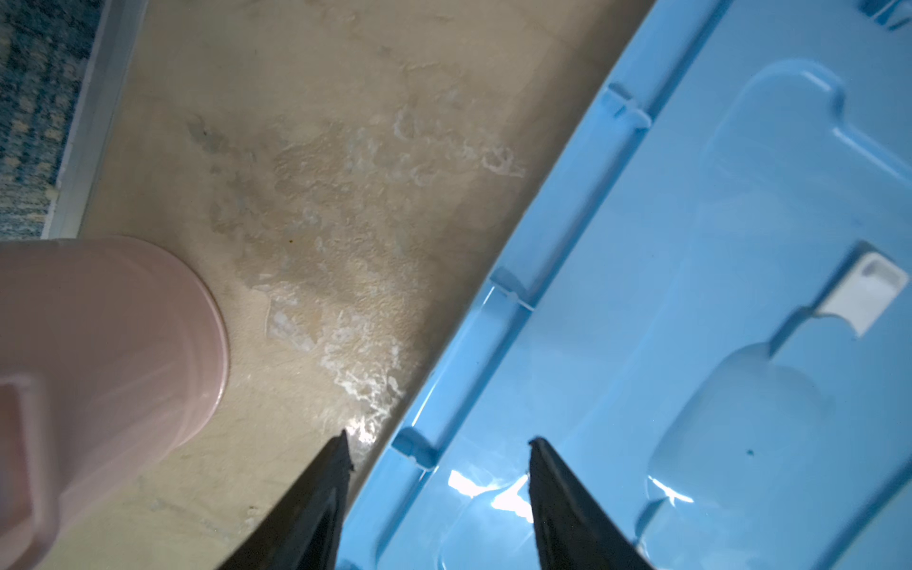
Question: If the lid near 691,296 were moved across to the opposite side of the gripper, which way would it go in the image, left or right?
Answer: left

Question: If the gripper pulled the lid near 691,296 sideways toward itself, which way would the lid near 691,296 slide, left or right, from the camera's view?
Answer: left

